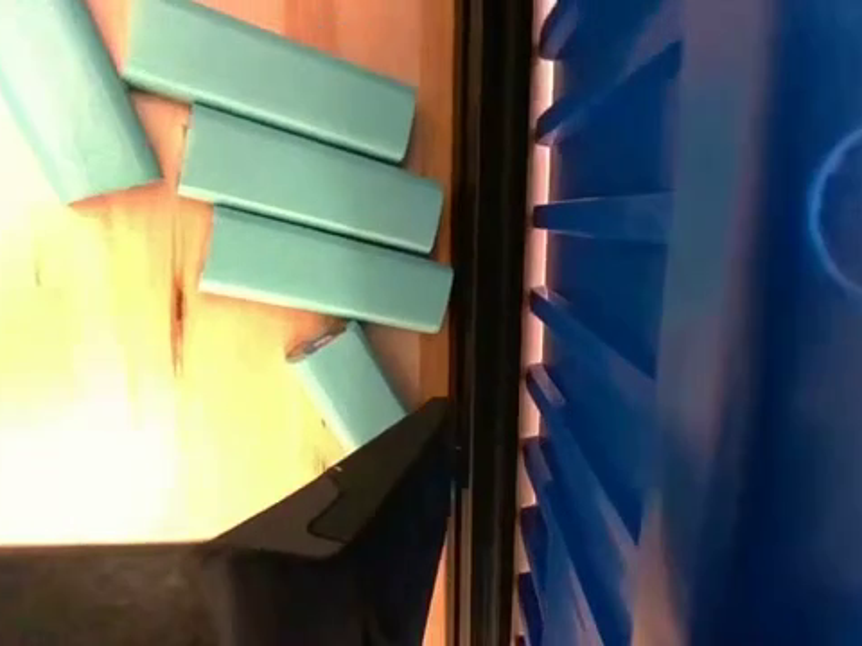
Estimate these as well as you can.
Compared with the jaws, the teal block at pixel (38, 36) is off to the left.
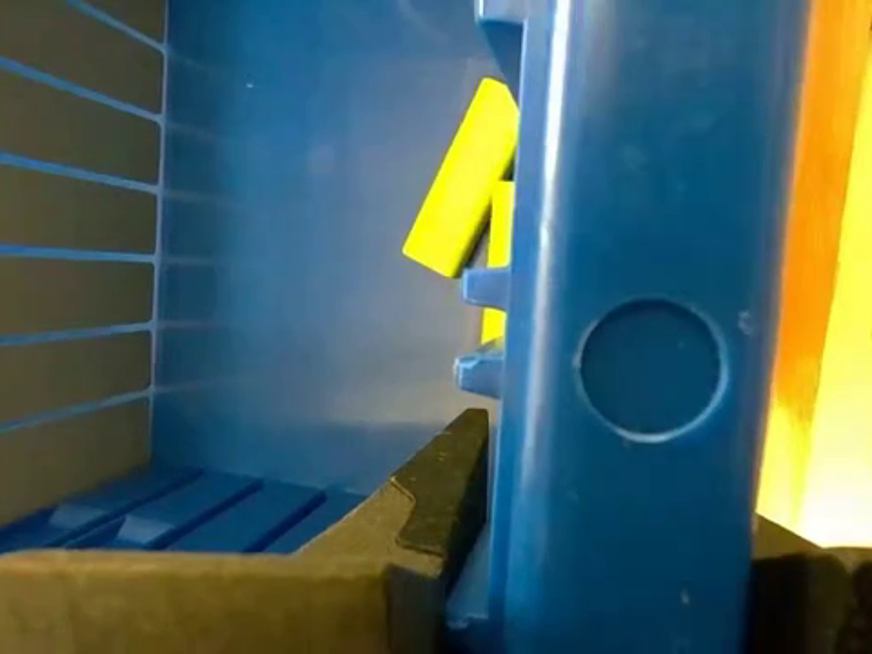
Compared with the jaws, the lime-yellow block at pixel (451, 217) is off to the left.
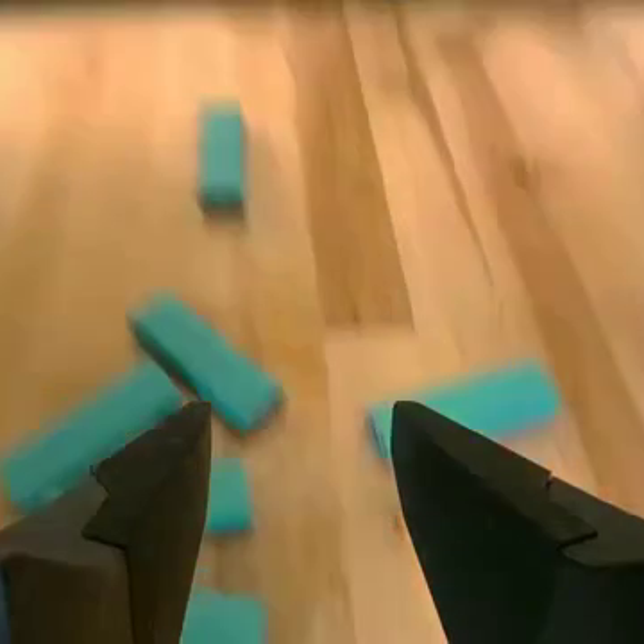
Compared with the jaws, the teal block at pixel (43, 467) is off to the left.
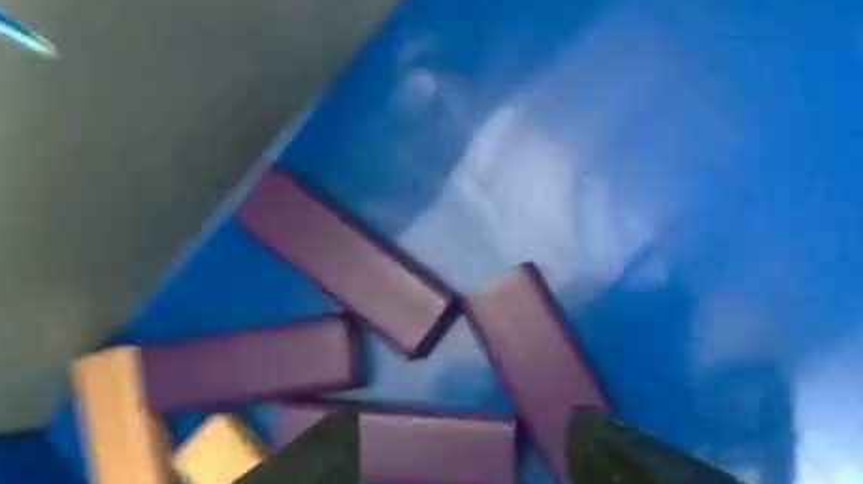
Compared with the jaws, the purple block at pixel (368, 275) is off to the left.
